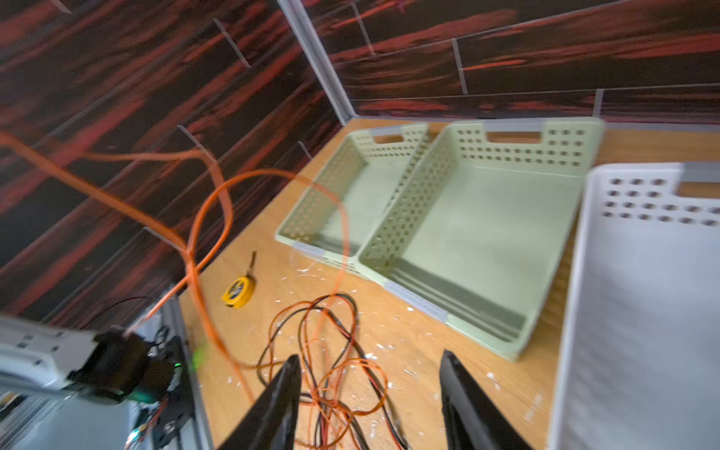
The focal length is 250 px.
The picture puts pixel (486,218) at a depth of 38.3 centimeters.
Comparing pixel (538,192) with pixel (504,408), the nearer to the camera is pixel (504,408).
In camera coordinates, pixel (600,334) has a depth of 24.7 centimeters.
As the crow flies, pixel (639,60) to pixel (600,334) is 34.8 centimeters.
